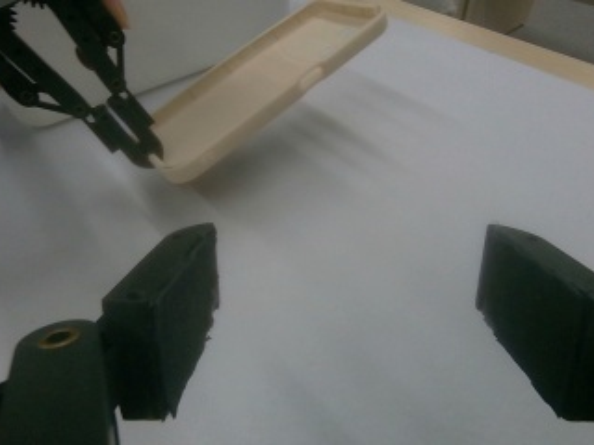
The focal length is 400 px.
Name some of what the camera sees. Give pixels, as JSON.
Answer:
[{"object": "tray", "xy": [264, 88]}]

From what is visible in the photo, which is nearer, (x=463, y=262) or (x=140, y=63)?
(x=463, y=262)

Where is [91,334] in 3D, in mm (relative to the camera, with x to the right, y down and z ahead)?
(-32, 18, 65)

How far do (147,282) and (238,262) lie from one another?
0.529ft

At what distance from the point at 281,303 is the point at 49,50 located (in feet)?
0.833

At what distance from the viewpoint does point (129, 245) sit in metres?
0.245

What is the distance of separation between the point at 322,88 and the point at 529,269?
304 millimetres

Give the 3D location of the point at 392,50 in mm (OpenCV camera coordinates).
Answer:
(95, -170, 396)

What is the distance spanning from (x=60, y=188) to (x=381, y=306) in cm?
23.0

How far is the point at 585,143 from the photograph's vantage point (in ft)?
0.943

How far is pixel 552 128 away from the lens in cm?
30.1

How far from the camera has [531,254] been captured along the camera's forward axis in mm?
79

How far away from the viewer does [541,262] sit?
2.99 inches

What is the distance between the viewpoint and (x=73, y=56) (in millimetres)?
309

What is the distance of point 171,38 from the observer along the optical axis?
34.3 centimetres

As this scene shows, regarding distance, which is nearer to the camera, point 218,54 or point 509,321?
point 509,321

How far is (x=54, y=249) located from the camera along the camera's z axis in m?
0.246

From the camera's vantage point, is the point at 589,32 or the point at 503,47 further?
the point at 589,32
